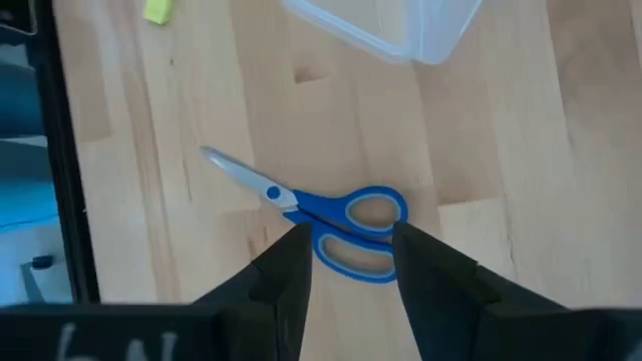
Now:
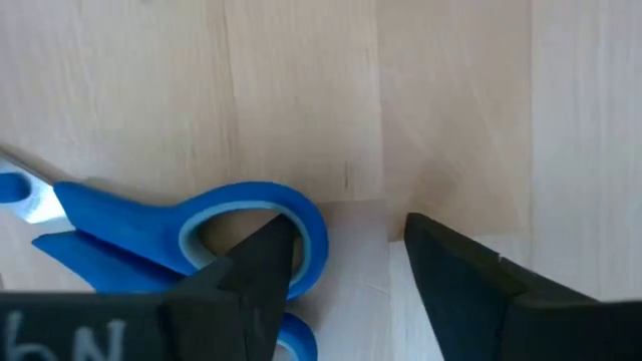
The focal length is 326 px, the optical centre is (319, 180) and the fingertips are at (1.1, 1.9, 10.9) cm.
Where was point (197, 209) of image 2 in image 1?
[352, 198]
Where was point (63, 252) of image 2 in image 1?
[297, 218]
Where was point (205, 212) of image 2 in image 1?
[355, 199]
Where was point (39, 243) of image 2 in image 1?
[286, 215]
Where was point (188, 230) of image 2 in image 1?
[348, 207]
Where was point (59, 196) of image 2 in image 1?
[295, 195]
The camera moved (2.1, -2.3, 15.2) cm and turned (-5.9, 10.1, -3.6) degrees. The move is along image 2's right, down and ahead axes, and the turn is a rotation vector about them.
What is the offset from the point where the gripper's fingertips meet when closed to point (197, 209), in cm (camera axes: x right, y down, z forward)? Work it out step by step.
Match in image 1: (352, 198)
Lens distortion: small
With the camera's turn undone = (352, 198) rotated by (5.9, -10.1, 3.6) degrees = (294, 165)
Parallax in x = 294 - 197 = 97 px
Pixels from centre = 294 - 319 = -25 px
Depth = (focal length * move right - pixels from centre * move ahead) / parallax = (326 * 2.1 - (-25) * 15.2) / 97 = (684.6 - (-380)) / 97 = 1064.6 / 97 = 11.0 cm
Right of the camera = (x - centre x) * depth / focal length = (197 - 319) * 11.0 / 326 = -4.1 cm
Down from the camera = (y - centre y) * depth / focal length = (209 - 180) * 11.0 / 326 = 1.0 cm
Offset = (right, down, depth) - fingertips = (-4.1, 1.0, 11.0) - (1.1, 1.9, 10.9) = (-5.2, -0.9, 0.1) cm
Between the fingers? no
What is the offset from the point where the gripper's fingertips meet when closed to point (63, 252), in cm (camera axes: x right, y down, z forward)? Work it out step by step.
Match in image 1: (297, 218)
Lens distortion: small
With the camera's turn undone = (297, 218) rotated by (5.9, -10.1, 3.6) degrees = (237, 181)
Parallax in x = 237 - 63 = 174 px
Pixels from centre = 237 - 319 = -82 px
Depth = (focal length * move right - pixels from centre * move ahead) / parallax = (326 * 2.1 - (-82) * 15.2) / 174 = (684.6 - (-1246.4)) / 174 = 1931 / 174 = 11.1 cm
Right of the camera = (x - centre x) * depth / focal length = (63 - 319) * 11.1 / 326 = -8.7 cm
Down from the camera = (y - centre y) * depth / focal length = (252 - 180) * 11.1 / 326 = 2.5 cm
Offset = (right, down, depth) - fingertips = (-8.7, 2.5, 11.1) - (1.1, 1.9, 10.9) = (-9.8, 0.6, 0.2) cm
Between the fingers? no
